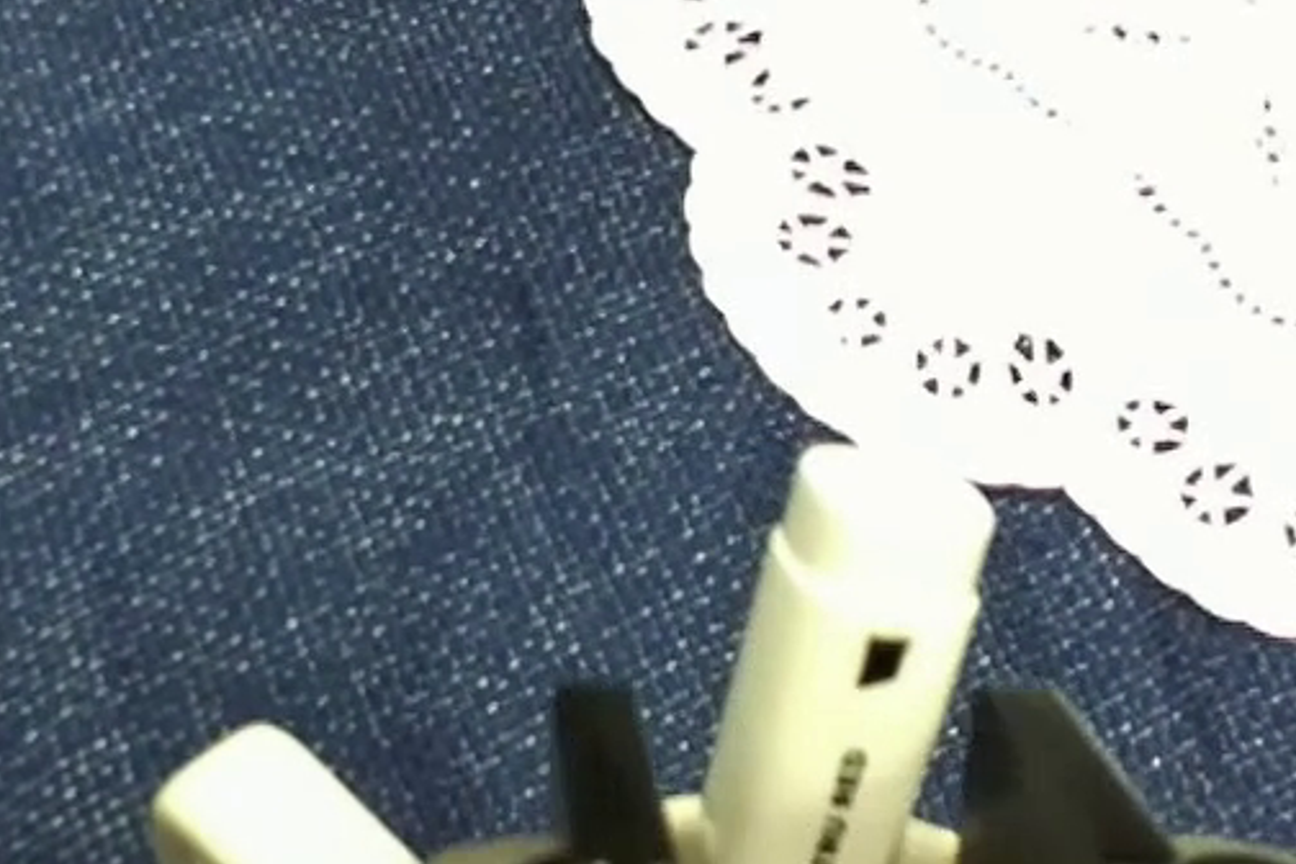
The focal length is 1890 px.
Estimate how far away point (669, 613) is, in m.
0.298
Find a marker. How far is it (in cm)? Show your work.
Location: (888, 525)
Opposite edges: (723, 706), (926, 761)
Size in the image = sqrt((926 - 723)^2 + (761 - 706)^2) = 210 px
Actual size ≈ 1.8 cm
Distance = focal length * actual size / size in the image = 1890 * 1.8 / 210 = 16.2 cm
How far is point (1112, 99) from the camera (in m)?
0.364
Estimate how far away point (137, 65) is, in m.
0.345
